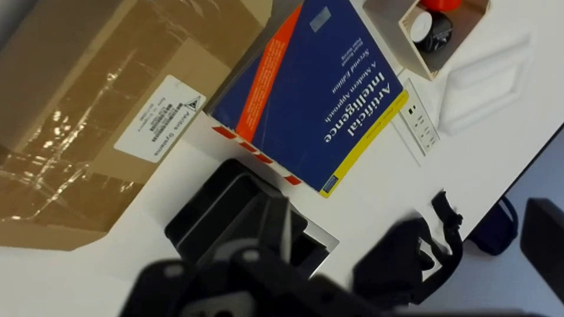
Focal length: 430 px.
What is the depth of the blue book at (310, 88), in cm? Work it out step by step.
Real size ≈ 18.0 cm
Edges: (264, 153), (360, 20)
Size in the image = sqrt((360 - 264)^2 + (153 - 20)^2) = 164 px
Depth = focal length * real size / size in the image = 430 * 18.0 / 164 = 47.2 cm
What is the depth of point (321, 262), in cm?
77.0
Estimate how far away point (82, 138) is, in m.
0.333
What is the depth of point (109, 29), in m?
0.299
